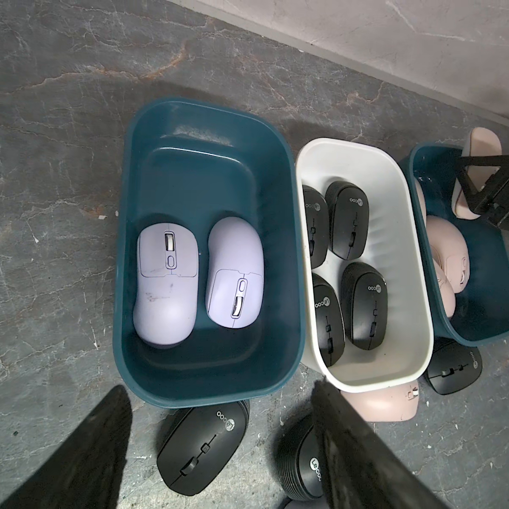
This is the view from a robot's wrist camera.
How far to the left or right of where the gripper is pointing is the black mouse at 208,430 (mm)? No need to be exact. Positive means right. Answer: -13
Where along the depth axis is the black mouse at 208,430, counting from the camera (mm)? No need to be exact. Answer: 251
in gripper-cam coordinates, is the black mouse at 208,430 an up move or a down move? Answer: down
